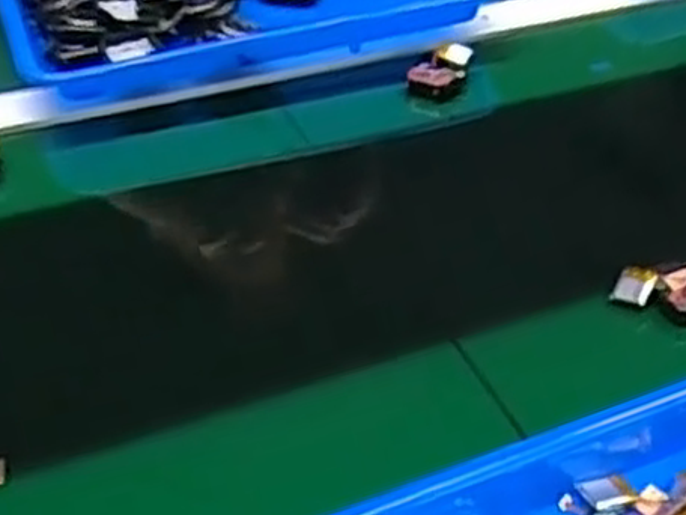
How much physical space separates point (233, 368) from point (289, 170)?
336 mm

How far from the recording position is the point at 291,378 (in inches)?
51.56

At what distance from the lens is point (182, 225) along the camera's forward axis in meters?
0.999

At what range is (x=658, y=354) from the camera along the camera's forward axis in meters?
0.540

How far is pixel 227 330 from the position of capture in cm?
124.0

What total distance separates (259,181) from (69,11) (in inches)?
10.54

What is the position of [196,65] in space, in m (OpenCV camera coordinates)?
(-0.092, -0.123, 0.723)

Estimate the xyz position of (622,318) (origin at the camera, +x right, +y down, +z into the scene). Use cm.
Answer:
(14.6, 3.2, 54.2)

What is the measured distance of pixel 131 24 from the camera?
29.35 inches

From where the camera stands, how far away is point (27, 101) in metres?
0.699

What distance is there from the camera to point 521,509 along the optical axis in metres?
0.431

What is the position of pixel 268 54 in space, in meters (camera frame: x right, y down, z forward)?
(-0.047, -0.135, 0.742)

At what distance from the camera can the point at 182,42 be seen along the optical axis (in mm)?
727

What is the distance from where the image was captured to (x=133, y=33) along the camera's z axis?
73.6 centimetres
